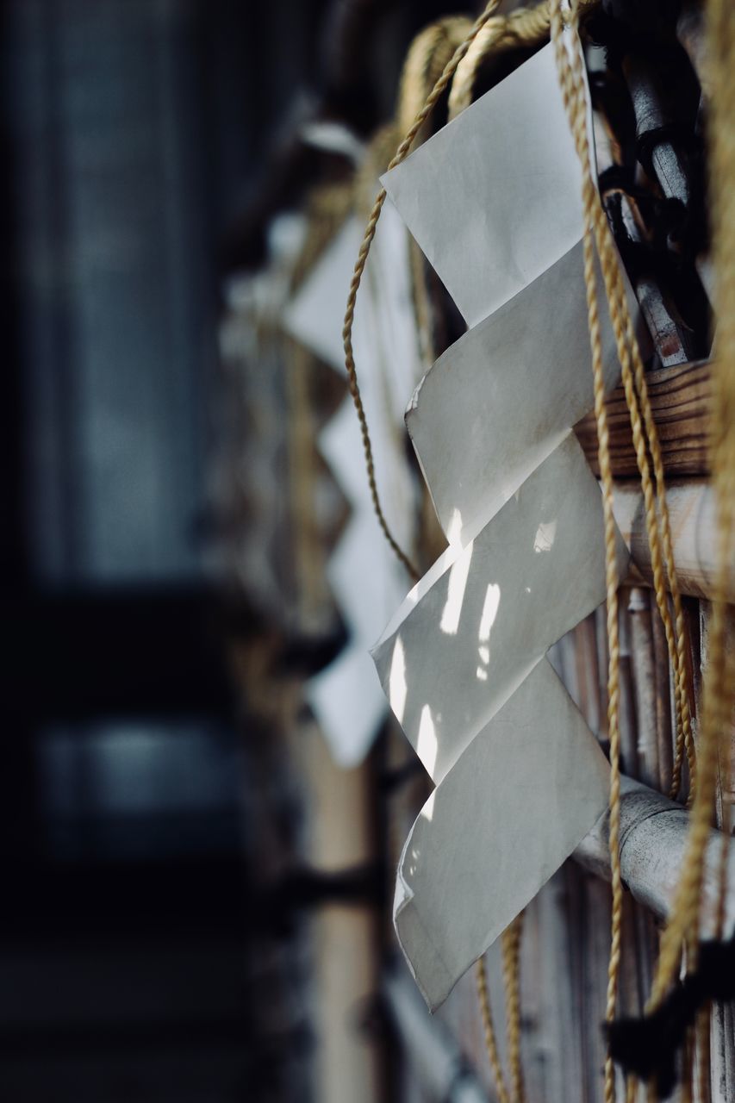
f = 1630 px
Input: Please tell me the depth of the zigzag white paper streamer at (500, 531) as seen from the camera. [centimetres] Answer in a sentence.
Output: It's roughly 63.7 cm from the lens.
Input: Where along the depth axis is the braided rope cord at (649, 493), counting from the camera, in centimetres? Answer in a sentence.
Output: Its depth is about 60.6 cm.
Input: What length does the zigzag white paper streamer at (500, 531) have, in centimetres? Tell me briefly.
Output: Around 37.0 cm, longest side.
